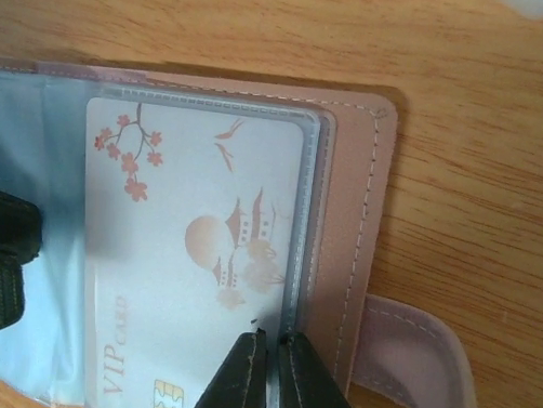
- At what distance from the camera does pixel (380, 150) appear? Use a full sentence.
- The distance from the camera to pixel (380, 150) is 83 mm.
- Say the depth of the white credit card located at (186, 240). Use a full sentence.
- The white credit card located at (186, 240) appears at a camera distance of 97 mm.
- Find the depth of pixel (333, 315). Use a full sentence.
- The range from the camera to pixel (333, 315) is 90 mm.
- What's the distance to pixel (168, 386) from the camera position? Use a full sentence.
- In camera coordinates, pixel (168, 386) has a depth of 106 mm.
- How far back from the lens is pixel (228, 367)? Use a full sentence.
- By my estimate, pixel (228, 367) is 75 mm from the camera.
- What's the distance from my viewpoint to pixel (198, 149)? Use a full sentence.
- The estimated depth of pixel (198, 149) from the camera is 92 mm.
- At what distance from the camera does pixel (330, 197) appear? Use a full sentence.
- The camera is separated from pixel (330, 197) by 86 mm.
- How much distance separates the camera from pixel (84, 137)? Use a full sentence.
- The depth of pixel (84, 137) is 105 mm.
